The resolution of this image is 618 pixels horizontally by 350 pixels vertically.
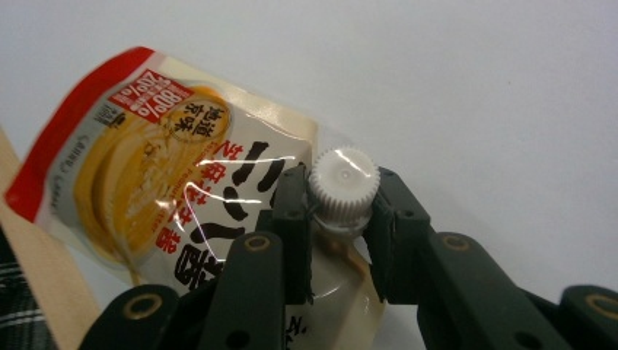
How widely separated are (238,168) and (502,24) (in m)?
0.138

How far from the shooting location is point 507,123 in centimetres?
13.0

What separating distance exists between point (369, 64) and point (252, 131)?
0.064 meters

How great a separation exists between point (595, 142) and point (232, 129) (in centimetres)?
14.3

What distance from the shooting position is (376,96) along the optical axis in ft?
0.462

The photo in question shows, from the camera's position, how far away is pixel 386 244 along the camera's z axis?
79 millimetres

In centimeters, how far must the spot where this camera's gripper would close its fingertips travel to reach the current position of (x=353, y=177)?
2.5

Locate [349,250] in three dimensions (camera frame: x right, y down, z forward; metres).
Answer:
(0.012, 0.023, 0.097)

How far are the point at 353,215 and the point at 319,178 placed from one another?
0.55 inches

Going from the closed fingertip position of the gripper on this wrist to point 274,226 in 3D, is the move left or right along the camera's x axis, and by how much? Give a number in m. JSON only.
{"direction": "left", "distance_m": 0.017}

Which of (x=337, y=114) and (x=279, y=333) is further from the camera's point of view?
(x=337, y=114)

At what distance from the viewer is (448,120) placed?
133mm

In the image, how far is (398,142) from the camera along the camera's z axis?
132 millimetres

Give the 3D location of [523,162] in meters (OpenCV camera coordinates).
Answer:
(0.085, -0.005, 0.124)

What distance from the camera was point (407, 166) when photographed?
12.8 centimetres

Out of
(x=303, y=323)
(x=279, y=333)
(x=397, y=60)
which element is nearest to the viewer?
(x=279, y=333)

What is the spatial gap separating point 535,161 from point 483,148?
2.0 cm

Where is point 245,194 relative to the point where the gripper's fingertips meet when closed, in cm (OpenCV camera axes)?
(-3.2, 0.1, 0.3)

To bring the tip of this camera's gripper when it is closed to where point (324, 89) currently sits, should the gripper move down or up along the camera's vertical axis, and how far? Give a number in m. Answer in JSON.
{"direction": "up", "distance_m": 0.045}

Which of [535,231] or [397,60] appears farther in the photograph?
[397,60]

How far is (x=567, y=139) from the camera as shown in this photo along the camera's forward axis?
12.5 centimetres

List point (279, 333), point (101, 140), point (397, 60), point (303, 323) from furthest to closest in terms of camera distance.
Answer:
point (397, 60) → point (101, 140) → point (303, 323) → point (279, 333)

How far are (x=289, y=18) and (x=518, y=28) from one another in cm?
10.9

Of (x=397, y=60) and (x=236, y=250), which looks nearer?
(x=236, y=250)

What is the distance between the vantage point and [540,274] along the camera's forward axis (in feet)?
0.362

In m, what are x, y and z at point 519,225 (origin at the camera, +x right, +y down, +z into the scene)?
(0.078, 0.019, 0.116)

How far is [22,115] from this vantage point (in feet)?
0.527
